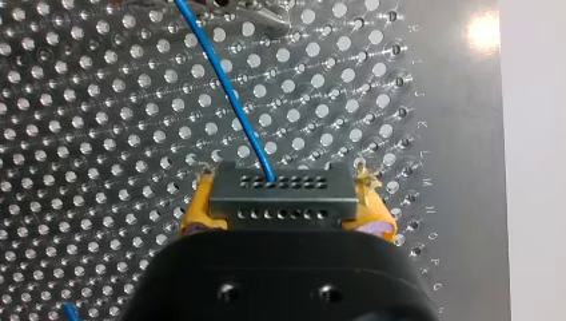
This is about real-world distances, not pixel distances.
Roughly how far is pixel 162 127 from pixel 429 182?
0.682 ft

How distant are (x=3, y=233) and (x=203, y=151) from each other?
19.0 cm

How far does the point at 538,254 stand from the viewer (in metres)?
0.32

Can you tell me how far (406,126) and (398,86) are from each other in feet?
0.10

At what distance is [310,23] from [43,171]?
23.9 centimetres

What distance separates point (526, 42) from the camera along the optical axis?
0.28m

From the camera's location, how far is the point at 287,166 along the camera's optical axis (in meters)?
0.31

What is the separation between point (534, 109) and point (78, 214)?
0.36 metres

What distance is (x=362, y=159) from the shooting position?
0.31 meters

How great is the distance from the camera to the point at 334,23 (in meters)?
0.28

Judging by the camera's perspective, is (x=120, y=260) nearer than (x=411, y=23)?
No

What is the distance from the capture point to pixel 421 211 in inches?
12.32

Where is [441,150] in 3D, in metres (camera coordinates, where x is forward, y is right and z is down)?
(0.298, 0.116, -0.016)

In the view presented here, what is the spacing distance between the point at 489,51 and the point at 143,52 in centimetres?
24.2

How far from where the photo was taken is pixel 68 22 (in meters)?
0.29

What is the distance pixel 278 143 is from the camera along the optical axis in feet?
1.03

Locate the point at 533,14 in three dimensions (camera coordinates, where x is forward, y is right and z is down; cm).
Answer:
(27.8, 17.2, -10.9)

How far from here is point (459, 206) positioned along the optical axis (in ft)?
1.01

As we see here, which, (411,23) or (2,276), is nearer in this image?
(411,23)

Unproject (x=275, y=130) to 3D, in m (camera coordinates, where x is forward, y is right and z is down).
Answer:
(0.312, -0.007, -0.032)
